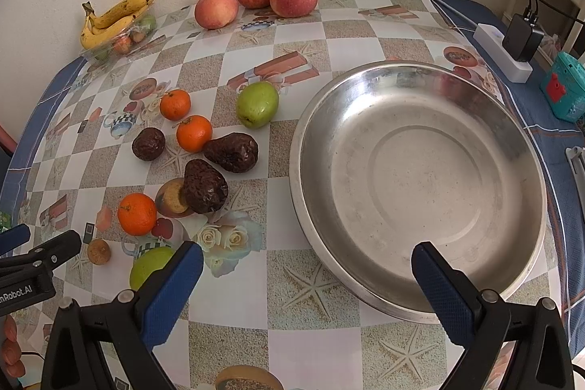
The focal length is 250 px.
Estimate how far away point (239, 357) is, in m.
0.14
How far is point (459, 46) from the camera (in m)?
0.26
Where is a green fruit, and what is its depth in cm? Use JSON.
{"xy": [256, 106], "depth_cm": 20.0}
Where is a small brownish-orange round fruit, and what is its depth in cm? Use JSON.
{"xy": [176, 102], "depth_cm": 22.4}
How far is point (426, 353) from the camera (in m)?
0.13
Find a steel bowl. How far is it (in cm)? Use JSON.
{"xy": [404, 155], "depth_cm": 20.3}
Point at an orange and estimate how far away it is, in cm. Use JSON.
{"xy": [137, 211], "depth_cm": 16.8}
